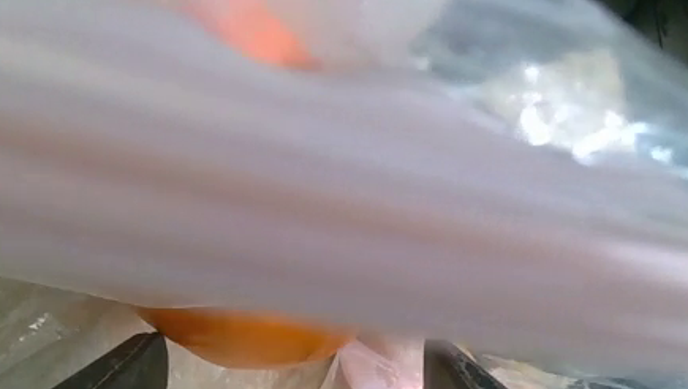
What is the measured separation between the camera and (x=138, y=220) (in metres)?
0.183

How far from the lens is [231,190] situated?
0.192 m

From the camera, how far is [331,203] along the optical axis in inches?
7.84

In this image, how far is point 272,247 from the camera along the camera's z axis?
199 mm

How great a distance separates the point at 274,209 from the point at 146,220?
0.118 ft

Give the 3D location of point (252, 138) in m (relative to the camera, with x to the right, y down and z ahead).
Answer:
(-0.026, -0.016, 0.193)

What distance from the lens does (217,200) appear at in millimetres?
191

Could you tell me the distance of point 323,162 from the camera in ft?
0.651

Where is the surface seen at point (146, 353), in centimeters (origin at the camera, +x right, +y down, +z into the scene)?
(-3.8, 3.0, 12.7)

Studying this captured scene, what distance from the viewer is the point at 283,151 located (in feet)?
0.642

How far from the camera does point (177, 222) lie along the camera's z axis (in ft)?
0.615

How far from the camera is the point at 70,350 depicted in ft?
0.524

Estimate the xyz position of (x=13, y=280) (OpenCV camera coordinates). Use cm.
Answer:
(-7.5, 1.9, 15.0)
